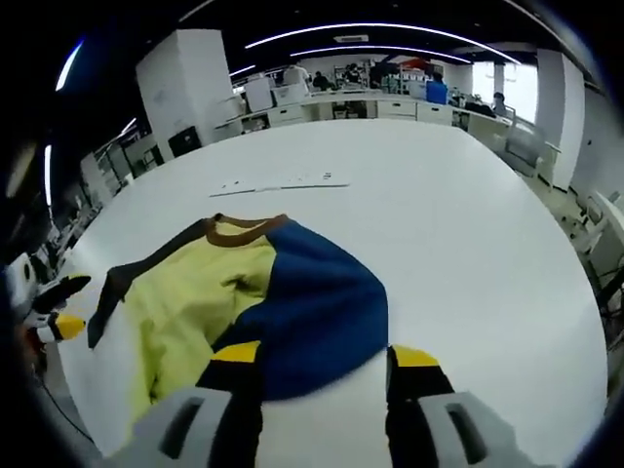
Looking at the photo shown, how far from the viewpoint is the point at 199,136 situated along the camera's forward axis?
1.799 m

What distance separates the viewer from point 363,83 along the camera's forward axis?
3.729 metres

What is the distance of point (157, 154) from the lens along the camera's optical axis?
78.41 inches

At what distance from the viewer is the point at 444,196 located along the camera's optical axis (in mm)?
281

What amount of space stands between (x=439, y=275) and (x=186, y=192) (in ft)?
1.912

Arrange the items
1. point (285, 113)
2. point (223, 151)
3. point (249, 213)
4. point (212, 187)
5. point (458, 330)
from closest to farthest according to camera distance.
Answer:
point (458, 330), point (249, 213), point (212, 187), point (223, 151), point (285, 113)

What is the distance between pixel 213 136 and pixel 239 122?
52.5cm

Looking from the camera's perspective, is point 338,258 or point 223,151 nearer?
point 338,258

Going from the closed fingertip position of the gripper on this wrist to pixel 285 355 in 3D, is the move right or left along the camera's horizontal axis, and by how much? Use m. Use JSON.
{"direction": "left", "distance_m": 0.039}

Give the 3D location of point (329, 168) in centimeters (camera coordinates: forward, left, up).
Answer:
(38.9, -1.4, 16.6)

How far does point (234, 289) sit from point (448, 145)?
0.631 meters

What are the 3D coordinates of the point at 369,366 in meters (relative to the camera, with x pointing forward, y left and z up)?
(0.140, -0.037, -0.090)

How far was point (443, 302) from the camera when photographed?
0.165 metres

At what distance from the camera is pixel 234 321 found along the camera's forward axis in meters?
0.154

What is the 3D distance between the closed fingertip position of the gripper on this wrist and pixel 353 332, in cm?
2.7

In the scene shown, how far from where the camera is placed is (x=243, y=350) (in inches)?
3.57

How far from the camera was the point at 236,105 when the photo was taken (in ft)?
5.701

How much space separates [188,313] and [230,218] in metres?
0.193

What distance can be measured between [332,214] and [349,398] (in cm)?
22.1

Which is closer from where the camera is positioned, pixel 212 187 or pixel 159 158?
pixel 212 187

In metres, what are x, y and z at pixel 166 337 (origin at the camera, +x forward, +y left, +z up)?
(0.127, 0.134, -0.075)

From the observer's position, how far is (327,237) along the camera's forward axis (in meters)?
0.247

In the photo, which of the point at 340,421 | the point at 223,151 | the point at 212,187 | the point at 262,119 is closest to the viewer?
the point at 340,421

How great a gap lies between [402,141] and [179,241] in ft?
1.890

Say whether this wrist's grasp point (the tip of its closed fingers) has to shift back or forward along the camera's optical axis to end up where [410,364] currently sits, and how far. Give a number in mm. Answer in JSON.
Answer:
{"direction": "back", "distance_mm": 49}

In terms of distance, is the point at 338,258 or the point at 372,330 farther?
the point at 338,258

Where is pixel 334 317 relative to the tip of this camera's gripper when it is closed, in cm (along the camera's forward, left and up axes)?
(2.9, 0.1, 0.3)
